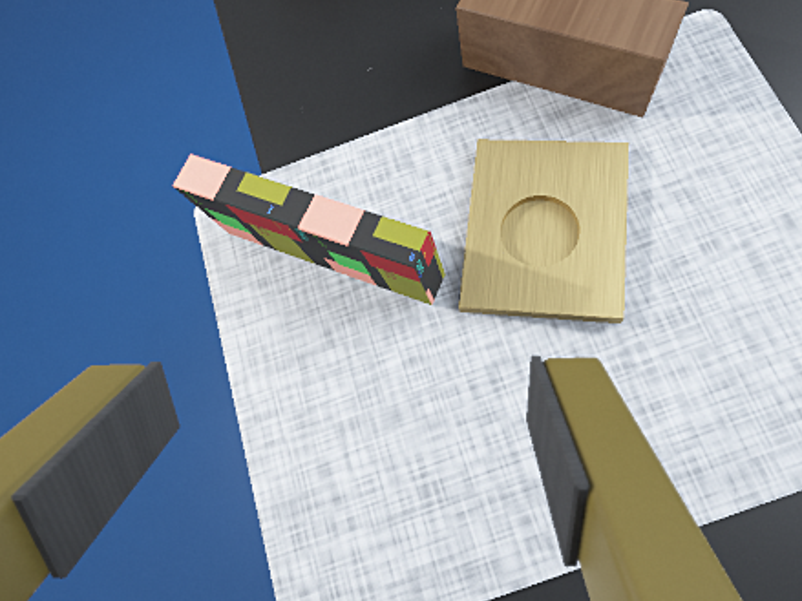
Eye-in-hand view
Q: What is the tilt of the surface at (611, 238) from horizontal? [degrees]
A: 0
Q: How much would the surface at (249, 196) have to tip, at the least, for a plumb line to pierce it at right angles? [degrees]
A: 0
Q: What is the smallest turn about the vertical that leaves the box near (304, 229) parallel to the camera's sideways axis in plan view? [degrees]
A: 24
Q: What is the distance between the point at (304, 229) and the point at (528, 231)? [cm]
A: 12.7
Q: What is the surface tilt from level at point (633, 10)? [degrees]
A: 0
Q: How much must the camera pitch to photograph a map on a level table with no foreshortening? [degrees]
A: 23
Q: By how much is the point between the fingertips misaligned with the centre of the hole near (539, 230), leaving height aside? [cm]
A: 12.9
